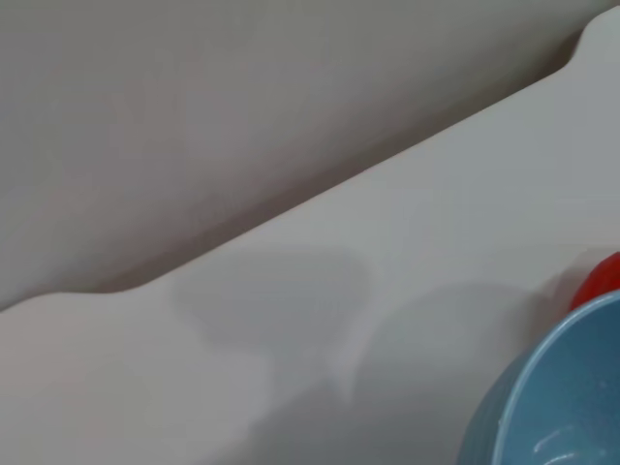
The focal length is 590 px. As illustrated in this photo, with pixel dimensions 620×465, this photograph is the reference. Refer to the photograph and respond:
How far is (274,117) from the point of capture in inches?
12.61

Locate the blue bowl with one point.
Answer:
[557, 408]

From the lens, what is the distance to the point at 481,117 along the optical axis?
385 millimetres

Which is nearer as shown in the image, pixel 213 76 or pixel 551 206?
pixel 213 76

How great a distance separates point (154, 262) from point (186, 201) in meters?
0.055

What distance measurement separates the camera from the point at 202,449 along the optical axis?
0.292m

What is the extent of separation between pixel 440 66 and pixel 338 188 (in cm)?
10.1

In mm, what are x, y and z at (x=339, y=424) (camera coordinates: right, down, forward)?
(18, 95, 297)

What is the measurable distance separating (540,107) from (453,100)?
0.188ft

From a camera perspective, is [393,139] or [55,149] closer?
[55,149]

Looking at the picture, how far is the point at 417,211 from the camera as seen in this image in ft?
1.159

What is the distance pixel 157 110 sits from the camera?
26.8 cm

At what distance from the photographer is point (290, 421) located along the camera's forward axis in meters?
0.298

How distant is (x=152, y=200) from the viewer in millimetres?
320

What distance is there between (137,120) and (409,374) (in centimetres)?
18.4

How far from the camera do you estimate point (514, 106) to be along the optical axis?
38.9 cm

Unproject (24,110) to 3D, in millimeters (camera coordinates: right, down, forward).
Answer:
(-107, -48, 230)

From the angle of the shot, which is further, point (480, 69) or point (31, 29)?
point (480, 69)
